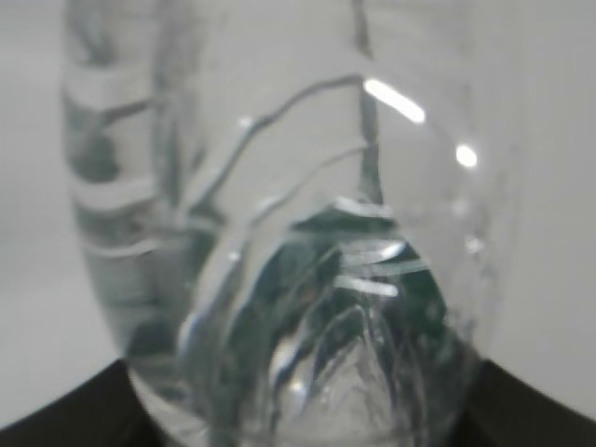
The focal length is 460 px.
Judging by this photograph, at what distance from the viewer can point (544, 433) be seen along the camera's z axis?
6.0 centimetres

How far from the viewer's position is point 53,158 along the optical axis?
0.989 feet

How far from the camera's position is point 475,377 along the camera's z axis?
8.0 cm

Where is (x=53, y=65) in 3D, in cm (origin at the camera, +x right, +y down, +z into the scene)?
(-15.4, -8.9, 28.8)

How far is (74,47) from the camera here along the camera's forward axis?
29.6cm

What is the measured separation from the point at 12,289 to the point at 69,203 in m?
0.065

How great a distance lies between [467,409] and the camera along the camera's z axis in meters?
0.068

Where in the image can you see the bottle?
(299,242)

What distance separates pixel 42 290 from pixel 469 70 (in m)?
0.349

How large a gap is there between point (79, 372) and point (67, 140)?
18.4cm

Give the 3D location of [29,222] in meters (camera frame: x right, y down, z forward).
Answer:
(-0.174, 0.009, 0.296)

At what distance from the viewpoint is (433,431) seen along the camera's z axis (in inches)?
3.17

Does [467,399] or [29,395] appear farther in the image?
[29,395]

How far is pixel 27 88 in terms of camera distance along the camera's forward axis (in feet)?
0.908

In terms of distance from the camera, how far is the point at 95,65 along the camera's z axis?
0.310m

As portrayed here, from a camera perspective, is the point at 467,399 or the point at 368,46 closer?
the point at 467,399

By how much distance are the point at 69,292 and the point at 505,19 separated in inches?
15.16
